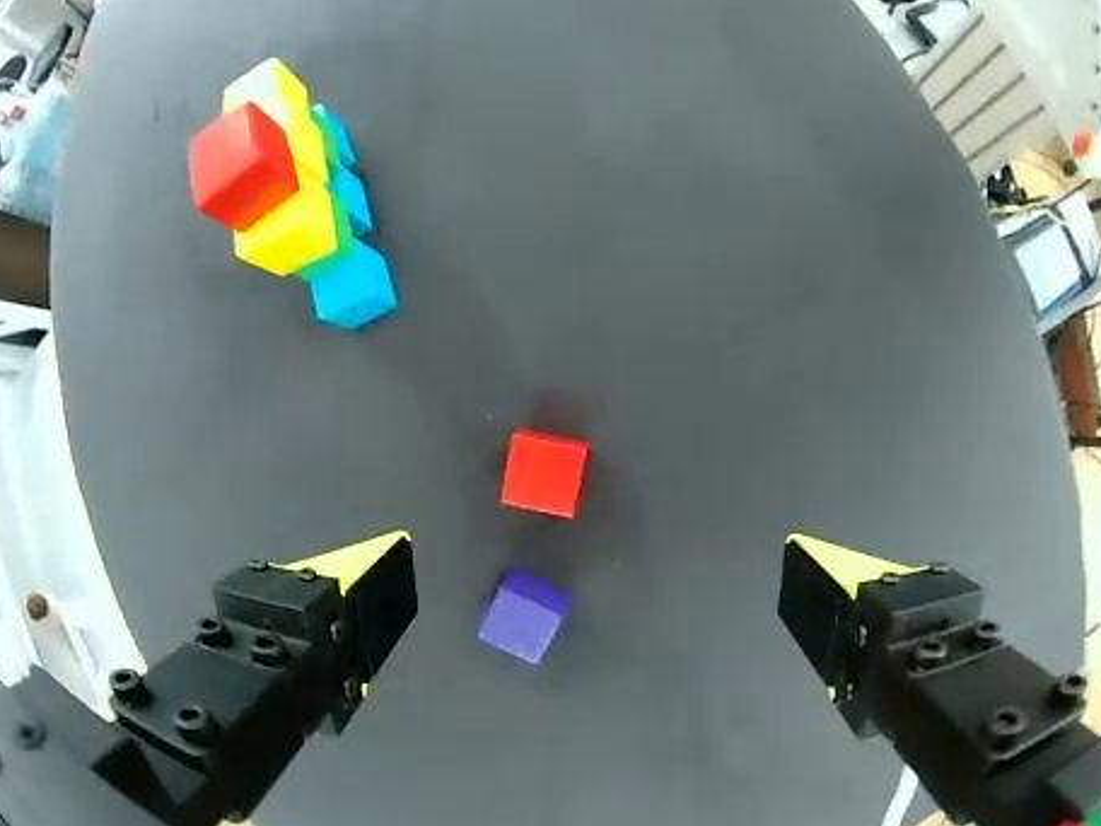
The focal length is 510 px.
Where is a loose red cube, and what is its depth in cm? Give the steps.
Location: (542, 472)
Endpoints: (506, 467), (585, 480)
Apparent size = sqrt((585 - 506)^2 + (480 - 467)^2) = 80 px
Actual size ≈ 3.3 cm
Depth = focal length * actual size / apparent size = 510 * 3.3 / 80 = 21.0 cm
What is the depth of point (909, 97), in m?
0.243
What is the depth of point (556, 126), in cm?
24.6
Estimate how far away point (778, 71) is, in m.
0.246
